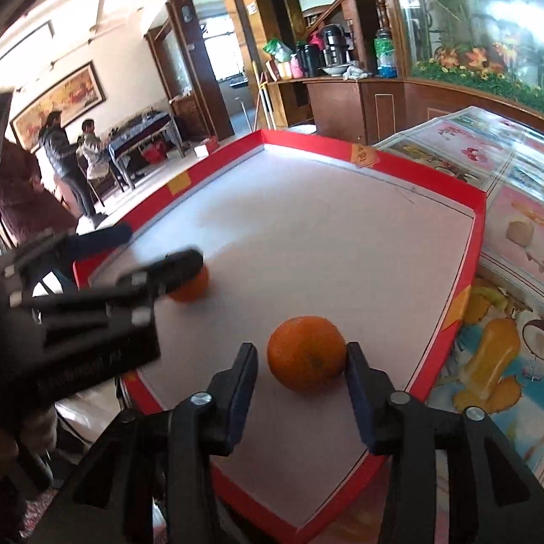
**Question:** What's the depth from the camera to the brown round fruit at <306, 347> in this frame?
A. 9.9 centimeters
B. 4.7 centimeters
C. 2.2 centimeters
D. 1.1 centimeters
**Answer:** A

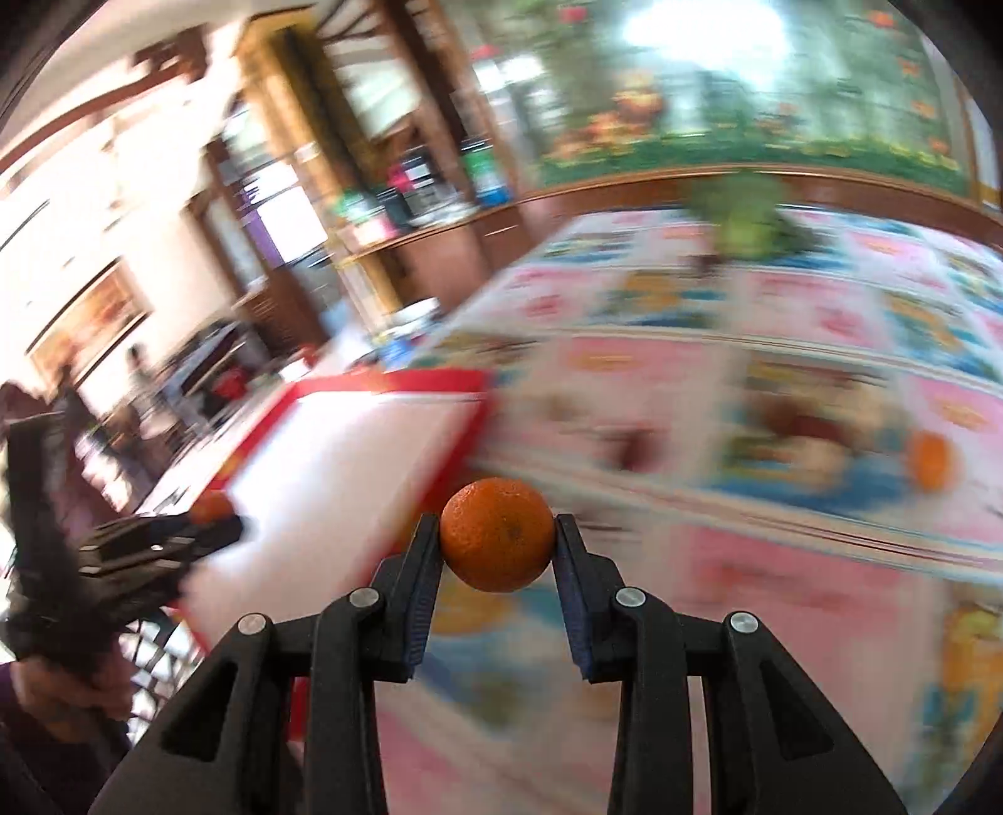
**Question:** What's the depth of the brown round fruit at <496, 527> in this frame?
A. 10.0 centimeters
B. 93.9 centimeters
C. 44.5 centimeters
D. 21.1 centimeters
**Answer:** A

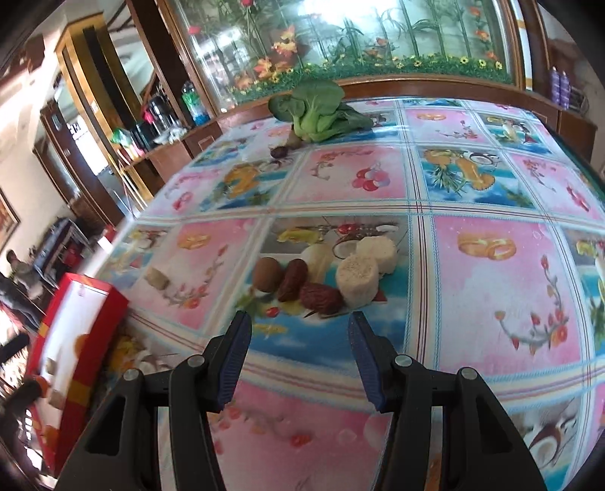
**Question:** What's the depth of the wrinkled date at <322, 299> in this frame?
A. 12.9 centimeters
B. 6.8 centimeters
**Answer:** A

